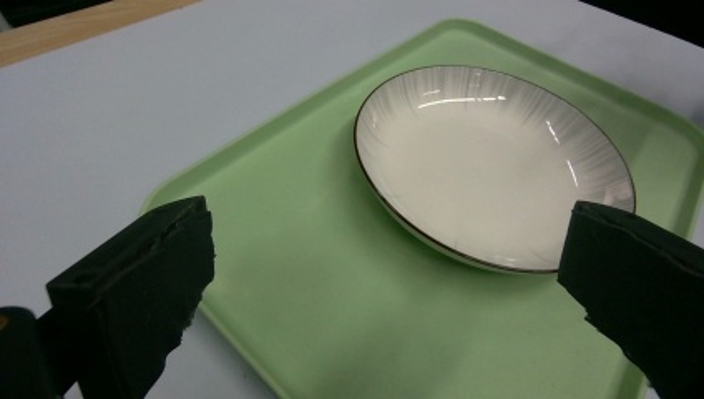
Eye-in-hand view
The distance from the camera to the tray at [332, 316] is 0.192 meters.
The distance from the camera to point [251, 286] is 0.197 meters.
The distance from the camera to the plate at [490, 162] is 0.268 meters.
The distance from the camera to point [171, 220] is 0.072 meters.
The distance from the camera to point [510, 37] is 0.374 meters.
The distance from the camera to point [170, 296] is 0.069 meters.
